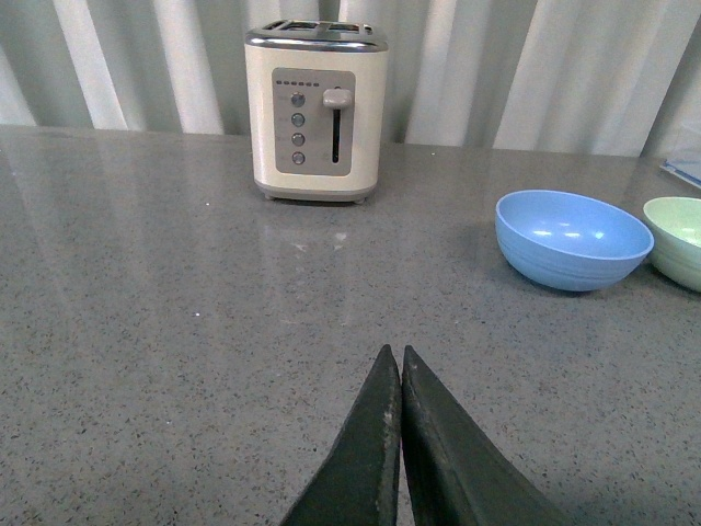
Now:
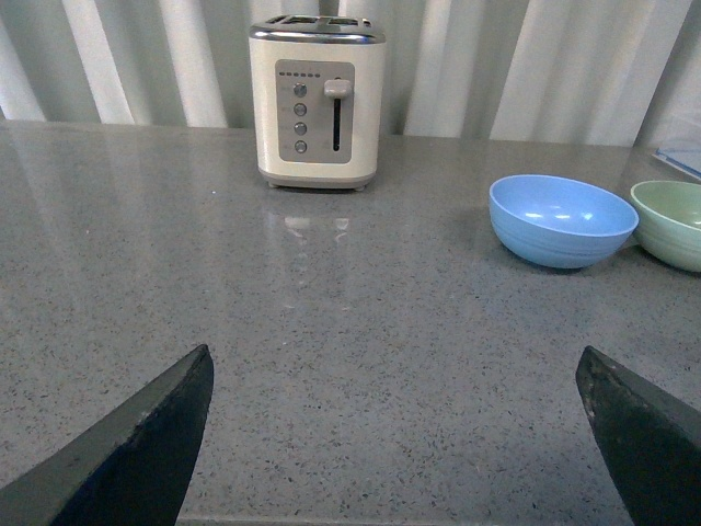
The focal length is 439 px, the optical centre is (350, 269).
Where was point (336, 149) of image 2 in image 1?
[335, 161]
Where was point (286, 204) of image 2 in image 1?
[283, 217]
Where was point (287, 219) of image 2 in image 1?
[283, 234]
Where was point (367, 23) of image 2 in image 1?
[368, 29]
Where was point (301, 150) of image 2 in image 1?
[299, 162]
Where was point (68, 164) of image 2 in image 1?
[57, 172]
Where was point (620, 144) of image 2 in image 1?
[627, 154]
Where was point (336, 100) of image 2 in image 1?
[336, 110]
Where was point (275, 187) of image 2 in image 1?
[271, 199]
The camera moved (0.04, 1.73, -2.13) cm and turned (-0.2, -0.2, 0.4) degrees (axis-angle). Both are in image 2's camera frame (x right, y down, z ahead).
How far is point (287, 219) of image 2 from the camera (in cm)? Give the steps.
In image 1: (283, 234)
Lens distortion: small
Corrected for the turn = (283, 234) rotated by (0.2, 0.2, -0.4) degrees = (284, 233)
Disparity in y = 233 − 219 = 14 px
Pixels from centre = 233 − 269 = -36 px
Depth = (focal length × move down − pixels from centre × move ahead) ÷ disparity = (439 × 1.73 − (-36) × (-2.13)) ÷ 14 = (759.47 − 76.68) ÷ 14 = 682.79 ÷ 14 = 48.8 cm
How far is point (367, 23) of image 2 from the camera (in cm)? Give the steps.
In image 1: (368, 29)
Lens distortion: small
Corrected for the turn = (368, 29) rotated by (0.2, 0.2, -0.4) degrees = (368, 27)
Disparity in y = 27 − 23 = 4 px, too small to triangulate
Depth by eye ≈ 57.8 cm
